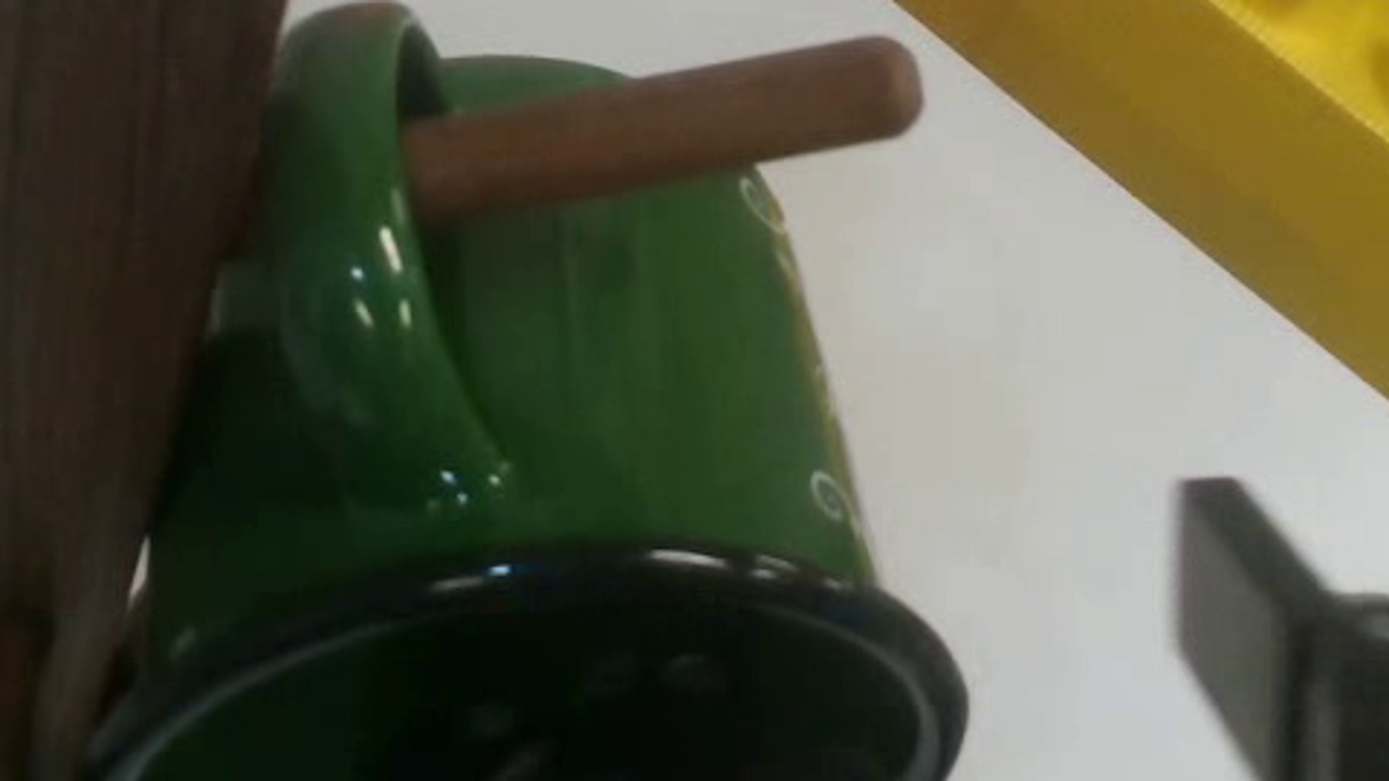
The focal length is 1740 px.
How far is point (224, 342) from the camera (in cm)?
17.1
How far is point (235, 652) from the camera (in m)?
0.151
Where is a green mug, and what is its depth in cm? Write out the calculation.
Location: (510, 475)
Edge pixels: (176, 443), (947, 654)
Apparent size = sqrt((947 - 176)^2 + (654 - 443)^2) = 799 px
Physical size ≈ 7.9 cm
Distance = focal length * physical size / apparent size = 1740 * 7.9 / 799 = 17.2 cm
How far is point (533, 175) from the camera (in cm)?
15.1
